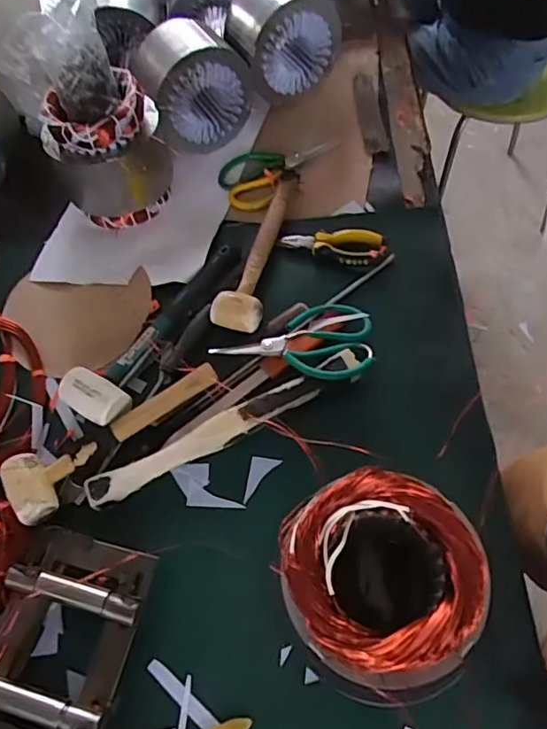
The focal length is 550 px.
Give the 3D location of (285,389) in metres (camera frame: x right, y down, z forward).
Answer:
(0.013, 0.028, 0.615)

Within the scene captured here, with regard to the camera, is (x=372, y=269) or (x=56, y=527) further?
(x=372, y=269)

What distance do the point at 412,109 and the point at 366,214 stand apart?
0.25 m

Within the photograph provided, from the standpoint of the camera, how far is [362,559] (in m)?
0.54

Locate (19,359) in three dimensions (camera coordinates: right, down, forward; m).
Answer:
(-0.321, -0.007, 0.693)

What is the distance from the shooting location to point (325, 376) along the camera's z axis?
0.61m

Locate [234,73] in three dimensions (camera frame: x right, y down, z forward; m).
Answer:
(-0.057, -0.418, 0.799)

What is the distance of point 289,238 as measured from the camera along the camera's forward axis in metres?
0.74

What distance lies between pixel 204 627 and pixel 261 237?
1.536ft

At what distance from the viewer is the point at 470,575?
0.38 meters

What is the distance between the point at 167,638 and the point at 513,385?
1166 millimetres

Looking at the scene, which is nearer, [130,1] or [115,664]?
[115,664]

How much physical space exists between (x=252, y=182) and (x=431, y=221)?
266 mm

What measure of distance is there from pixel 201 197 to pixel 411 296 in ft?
1.12

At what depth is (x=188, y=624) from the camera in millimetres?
549

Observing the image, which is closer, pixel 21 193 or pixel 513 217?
pixel 21 193

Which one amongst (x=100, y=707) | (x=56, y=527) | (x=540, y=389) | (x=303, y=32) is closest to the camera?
(x=100, y=707)

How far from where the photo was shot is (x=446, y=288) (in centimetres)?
71.3

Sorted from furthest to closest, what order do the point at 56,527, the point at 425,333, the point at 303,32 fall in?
the point at 303,32 > the point at 425,333 > the point at 56,527

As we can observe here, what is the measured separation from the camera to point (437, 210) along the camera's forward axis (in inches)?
29.96

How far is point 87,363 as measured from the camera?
2.281 feet

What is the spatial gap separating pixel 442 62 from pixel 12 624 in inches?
56.07

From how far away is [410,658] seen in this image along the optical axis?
36.3cm
